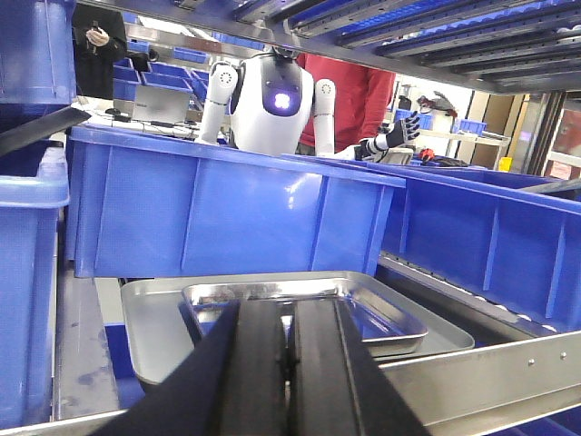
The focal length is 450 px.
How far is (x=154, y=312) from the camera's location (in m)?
0.480

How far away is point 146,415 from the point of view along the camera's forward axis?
7.0 centimetres

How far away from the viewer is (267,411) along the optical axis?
75 millimetres

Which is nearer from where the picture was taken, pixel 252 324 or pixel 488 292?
pixel 252 324

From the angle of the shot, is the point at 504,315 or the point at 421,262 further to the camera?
the point at 421,262

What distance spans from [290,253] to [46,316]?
1.288 ft

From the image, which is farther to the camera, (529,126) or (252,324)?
(529,126)

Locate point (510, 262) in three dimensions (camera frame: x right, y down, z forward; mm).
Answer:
(332, 93, 654)

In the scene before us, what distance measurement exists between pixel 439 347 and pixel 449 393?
87 millimetres

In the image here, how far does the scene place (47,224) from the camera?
0.898ft

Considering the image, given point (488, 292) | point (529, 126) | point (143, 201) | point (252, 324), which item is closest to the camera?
point (252, 324)

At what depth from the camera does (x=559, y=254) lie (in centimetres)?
59.0

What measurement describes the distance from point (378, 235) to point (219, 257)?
271 millimetres

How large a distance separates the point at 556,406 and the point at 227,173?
1.562 ft

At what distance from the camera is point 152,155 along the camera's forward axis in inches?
20.60

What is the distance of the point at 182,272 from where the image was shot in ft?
1.884

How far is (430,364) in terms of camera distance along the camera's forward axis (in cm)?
41.5

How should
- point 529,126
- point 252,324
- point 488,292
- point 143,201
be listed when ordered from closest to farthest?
1. point 252,324
2. point 143,201
3. point 488,292
4. point 529,126

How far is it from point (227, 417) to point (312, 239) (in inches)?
23.27

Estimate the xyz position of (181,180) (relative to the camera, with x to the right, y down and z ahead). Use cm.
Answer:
(-12.1, -2.1, 54.6)

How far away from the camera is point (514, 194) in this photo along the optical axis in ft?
2.095

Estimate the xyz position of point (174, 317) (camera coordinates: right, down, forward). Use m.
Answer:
(-0.112, 0.126, 0.475)

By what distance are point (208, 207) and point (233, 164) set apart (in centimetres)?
6.3
